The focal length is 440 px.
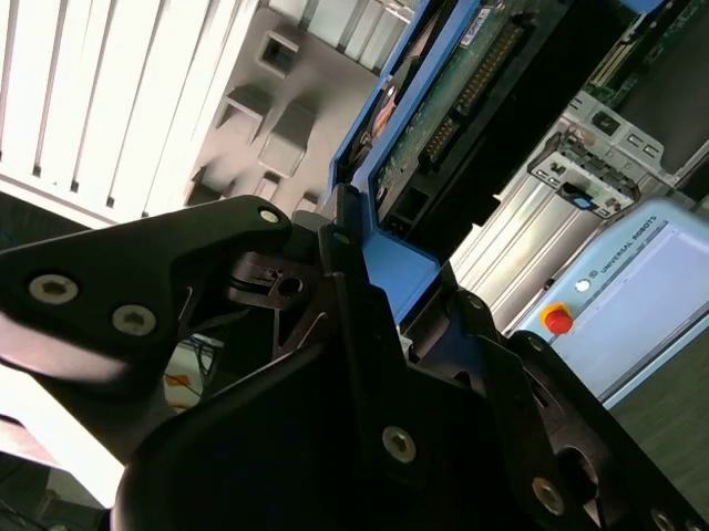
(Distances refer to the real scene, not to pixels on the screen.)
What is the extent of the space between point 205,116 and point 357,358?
433 millimetres

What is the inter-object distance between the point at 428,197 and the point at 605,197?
289 mm

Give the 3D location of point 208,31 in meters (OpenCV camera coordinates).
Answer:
(-0.136, -0.217, 0.407)

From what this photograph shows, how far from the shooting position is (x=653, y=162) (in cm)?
29.5

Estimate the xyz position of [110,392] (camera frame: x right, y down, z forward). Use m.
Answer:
(-0.037, 0.020, 0.066)

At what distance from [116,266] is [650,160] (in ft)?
1.099

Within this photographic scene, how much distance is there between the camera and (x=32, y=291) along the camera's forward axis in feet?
0.214

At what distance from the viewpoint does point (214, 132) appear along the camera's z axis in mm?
446

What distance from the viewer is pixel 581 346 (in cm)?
56.3

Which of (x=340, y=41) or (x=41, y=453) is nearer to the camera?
(x=41, y=453)

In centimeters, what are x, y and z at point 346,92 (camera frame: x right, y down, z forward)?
(-0.8, -16.7, 42.8)

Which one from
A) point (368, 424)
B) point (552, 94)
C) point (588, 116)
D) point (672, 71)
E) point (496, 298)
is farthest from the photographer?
point (496, 298)

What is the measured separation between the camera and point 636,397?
1876mm

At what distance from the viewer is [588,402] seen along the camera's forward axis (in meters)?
0.106

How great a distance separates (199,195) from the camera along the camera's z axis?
1.533 feet

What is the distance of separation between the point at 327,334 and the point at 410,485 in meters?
0.035

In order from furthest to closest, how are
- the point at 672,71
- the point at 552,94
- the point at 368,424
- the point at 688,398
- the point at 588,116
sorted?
the point at 688,398, the point at 672,71, the point at 588,116, the point at 552,94, the point at 368,424

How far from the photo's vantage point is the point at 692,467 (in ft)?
6.958

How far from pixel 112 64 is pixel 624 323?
646 mm

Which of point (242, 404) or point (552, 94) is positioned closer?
point (242, 404)

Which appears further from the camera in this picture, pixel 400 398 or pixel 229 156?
pixel 229 156

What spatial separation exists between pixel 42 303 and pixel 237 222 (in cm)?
4.5

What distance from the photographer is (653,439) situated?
2026 millimetres
